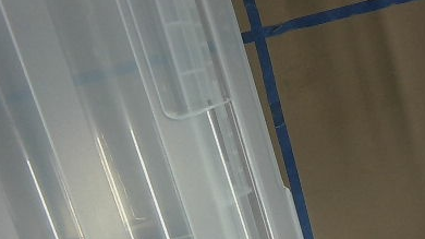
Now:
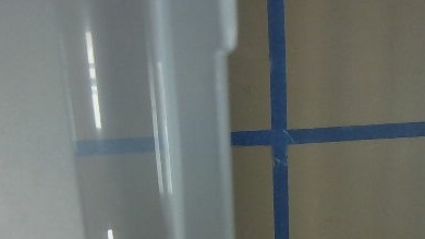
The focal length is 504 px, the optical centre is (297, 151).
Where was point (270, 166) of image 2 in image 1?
out of view
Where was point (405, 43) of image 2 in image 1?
out of view
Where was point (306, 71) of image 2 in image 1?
out of view
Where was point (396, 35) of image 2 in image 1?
out of view
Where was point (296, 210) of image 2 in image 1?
out of view
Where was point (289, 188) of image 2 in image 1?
out of view
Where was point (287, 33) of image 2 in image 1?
out of view
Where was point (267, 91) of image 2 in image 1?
out of view
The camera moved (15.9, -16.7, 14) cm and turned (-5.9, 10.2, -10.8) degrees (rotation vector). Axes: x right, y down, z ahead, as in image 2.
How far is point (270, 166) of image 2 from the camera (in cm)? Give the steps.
In image 1: out of view, so can't triangulate
Depth by eye ≈ 32.5 cm
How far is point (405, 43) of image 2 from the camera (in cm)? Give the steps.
In image 1: out of view, so can't triangulate
Depth by eye ≈ 31.5 cm
